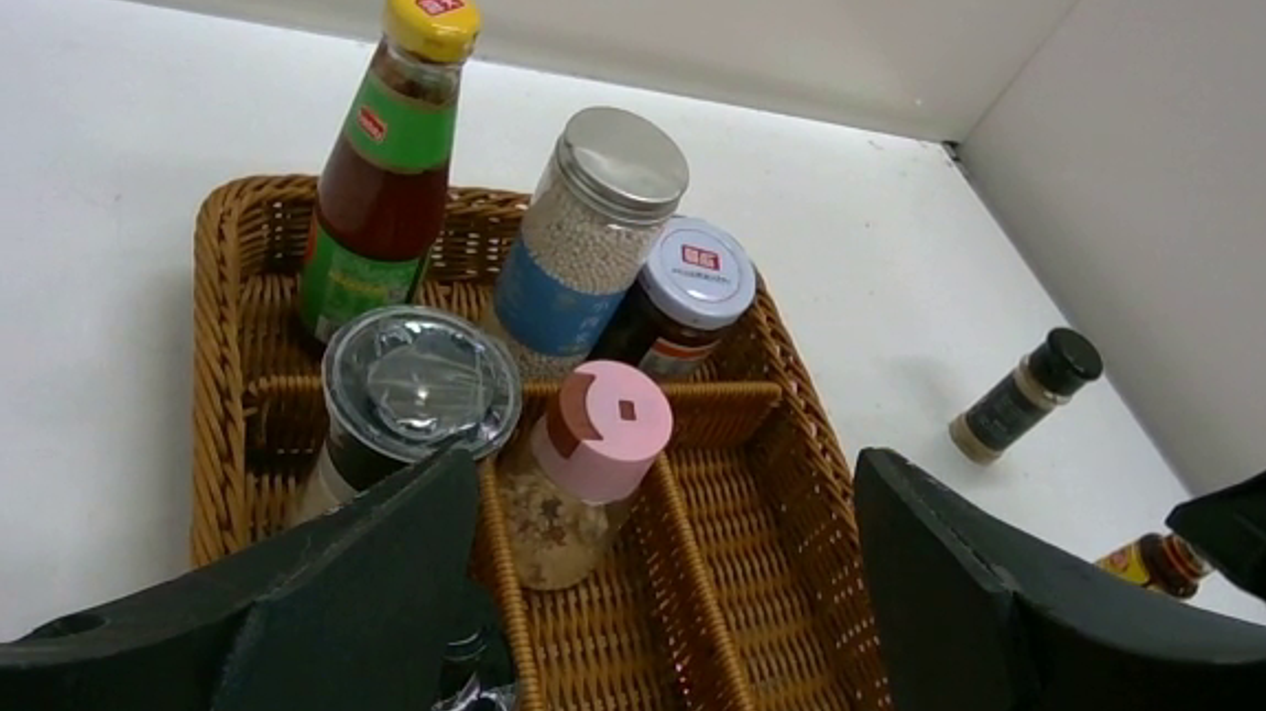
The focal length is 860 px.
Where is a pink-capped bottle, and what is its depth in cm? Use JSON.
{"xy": [575, 476], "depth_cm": 32.8}
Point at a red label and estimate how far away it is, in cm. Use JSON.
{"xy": [432, 3], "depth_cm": 29.9}
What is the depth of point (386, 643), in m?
0.107
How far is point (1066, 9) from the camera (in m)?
0.828
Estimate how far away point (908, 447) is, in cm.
57.3
